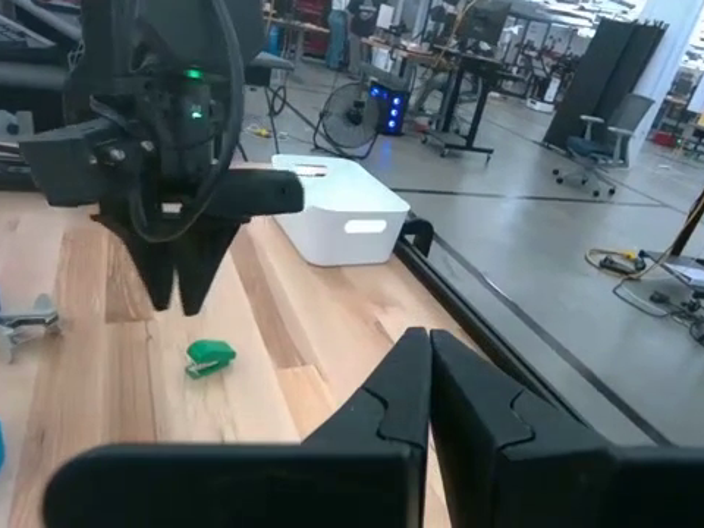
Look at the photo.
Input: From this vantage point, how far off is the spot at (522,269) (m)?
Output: approx. 2.851 m
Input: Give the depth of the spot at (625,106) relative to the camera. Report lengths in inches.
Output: approx. 189.5 in
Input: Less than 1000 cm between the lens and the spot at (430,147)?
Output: yes
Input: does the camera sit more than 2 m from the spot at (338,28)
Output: yes
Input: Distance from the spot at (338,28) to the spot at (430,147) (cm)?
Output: approx. 153.7 cm
